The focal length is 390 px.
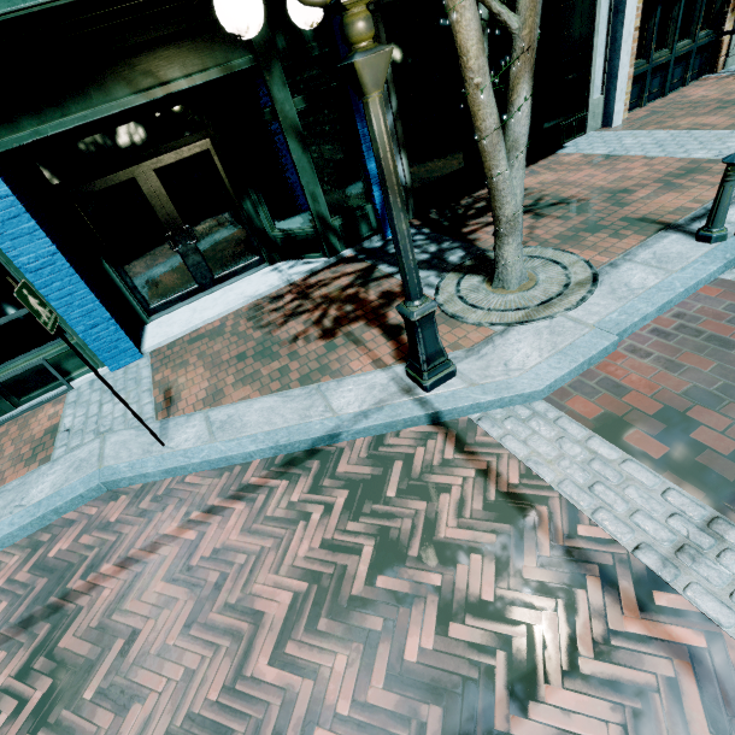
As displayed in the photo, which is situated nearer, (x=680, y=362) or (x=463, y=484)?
(x=463, y=484)

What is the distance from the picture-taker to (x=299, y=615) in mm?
2641

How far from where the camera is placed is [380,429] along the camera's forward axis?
12.0 feet

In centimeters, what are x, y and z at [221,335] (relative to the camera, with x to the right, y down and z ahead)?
(-224, -49, 588)

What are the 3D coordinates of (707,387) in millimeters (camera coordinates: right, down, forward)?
(2746, 159, 3149)

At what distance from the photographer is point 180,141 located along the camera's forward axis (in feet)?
19.0

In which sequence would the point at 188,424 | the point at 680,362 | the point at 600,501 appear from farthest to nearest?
1. the point at 188,424
2. the point at 680,362
3. the point at 600,501

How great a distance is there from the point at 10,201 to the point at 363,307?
4359 millimetres

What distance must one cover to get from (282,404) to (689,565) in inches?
137

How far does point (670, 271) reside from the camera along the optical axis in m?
4.17

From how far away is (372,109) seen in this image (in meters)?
2.45

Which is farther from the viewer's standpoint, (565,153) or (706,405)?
(565,153)

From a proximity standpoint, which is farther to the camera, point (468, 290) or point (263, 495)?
point (468, 290)

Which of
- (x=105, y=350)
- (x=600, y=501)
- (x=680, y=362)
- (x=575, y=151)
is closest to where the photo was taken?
(x=600, y=501)

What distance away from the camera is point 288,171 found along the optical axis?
20.2 ft

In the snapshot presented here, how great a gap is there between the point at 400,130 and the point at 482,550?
21.5 ft

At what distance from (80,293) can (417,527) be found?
5.34 m

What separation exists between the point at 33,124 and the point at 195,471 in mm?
4441

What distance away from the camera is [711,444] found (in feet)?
9.16

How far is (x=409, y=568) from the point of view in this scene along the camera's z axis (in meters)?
2.69

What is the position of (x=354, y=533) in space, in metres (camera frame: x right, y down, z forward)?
(-0.10, 1.29, 2.99)

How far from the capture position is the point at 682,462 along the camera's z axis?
2.75 metres

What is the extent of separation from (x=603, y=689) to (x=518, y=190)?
13.6ft
